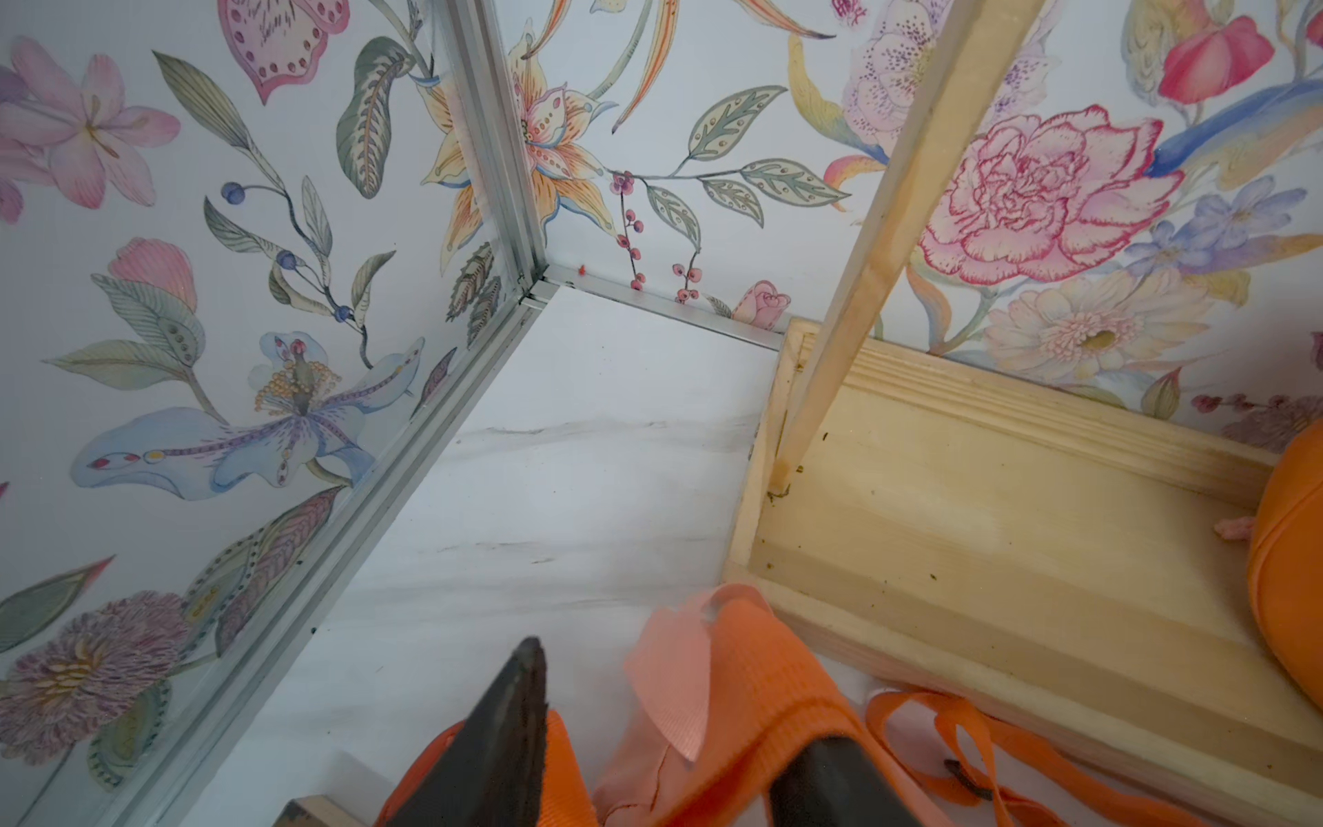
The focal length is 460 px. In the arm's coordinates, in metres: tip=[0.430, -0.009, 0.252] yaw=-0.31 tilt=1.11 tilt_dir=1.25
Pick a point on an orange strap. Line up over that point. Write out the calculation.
Orange strap: pixel (760, 686)
Spot straight below the gripper: (645, 739)
Offset right in the image: about 0.016 m
Offset up in the image: about -0.007 m, ignoring height (the point only appears above the landing spot because of the viewpoint)
Image right, in the arm's axes = (cos(yaw), sin(yaw)) = (cos(-0.31), sin(-0.31)) = (0.952, -0.305)
Image up, in the arm's axes = (-sin(yaw), cos(yaw)) = (0.305, 0.952)
Move = offset right * image right + offset up * image up = 0.016 * (0.952, -0.305) + (-0.007) * (0.305, 0.952) = (0.013, -0.012) m
New position = tip + move = (0.430, -0.009) + (0.013, -0.012) = (0.443, -0.021) m
Length of the move = sqrt(0.013^2 + (-0.012)^2) = 0.018 m
Lined up before moving (within 0.02 m)? 0.018 < 0.02, so yes
